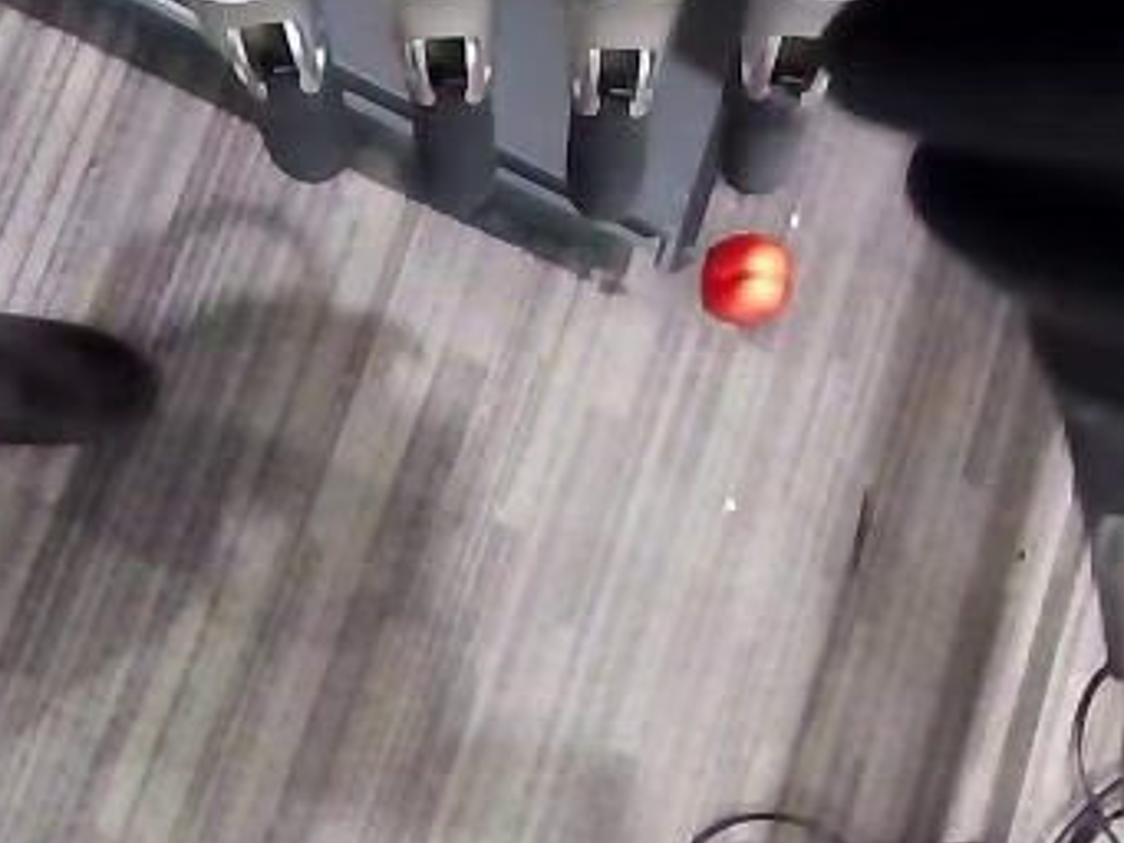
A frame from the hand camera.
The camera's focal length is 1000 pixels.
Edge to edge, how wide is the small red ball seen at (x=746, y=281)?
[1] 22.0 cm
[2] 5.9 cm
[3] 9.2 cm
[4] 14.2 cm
2
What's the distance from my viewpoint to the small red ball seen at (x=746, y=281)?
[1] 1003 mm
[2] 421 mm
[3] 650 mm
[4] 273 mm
3
